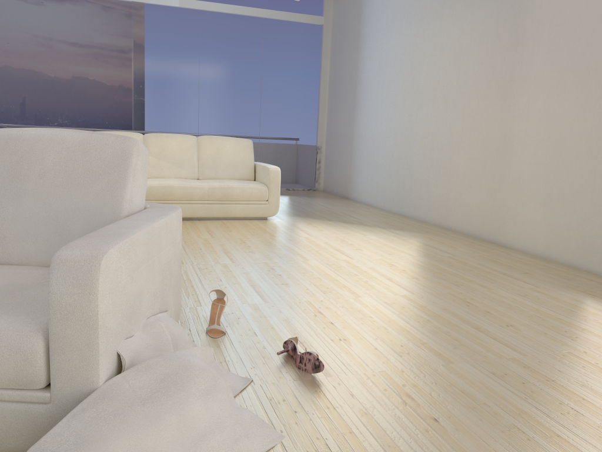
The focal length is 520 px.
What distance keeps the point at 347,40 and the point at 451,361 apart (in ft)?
22.2

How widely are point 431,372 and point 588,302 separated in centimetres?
159

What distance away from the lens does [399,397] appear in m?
1.80

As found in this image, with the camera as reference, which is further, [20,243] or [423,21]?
[423,21]

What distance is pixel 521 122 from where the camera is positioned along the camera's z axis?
4.48 meters

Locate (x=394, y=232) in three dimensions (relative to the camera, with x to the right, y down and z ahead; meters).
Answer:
(0.92, 0.07, 5.15)

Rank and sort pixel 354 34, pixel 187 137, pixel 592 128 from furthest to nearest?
1. pixel 354 34
2. pixel 187 137
3. pixel 592 128

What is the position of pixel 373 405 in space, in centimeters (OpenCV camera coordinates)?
(24, 60, 174)

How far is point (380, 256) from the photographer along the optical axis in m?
4.02

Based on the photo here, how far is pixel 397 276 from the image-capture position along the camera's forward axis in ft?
11.3

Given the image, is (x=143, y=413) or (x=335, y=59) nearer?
(x=143, y=413)

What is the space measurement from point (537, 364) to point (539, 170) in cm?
260

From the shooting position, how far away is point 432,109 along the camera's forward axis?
5777 millimetres

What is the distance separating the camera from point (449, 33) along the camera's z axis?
5.47 meters

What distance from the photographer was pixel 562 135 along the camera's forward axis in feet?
13.3

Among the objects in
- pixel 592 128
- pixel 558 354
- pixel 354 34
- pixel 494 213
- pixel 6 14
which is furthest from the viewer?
pixel 6 14

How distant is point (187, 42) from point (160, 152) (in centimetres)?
307

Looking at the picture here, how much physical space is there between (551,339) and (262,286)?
5.05 feet

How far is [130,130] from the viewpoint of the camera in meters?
8.99

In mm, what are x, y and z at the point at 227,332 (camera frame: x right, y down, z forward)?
(-328, 475, 2320)

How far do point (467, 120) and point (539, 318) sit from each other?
2936 mm

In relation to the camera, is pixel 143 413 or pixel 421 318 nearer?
pixel 143 413

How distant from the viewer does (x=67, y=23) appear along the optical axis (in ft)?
41.1
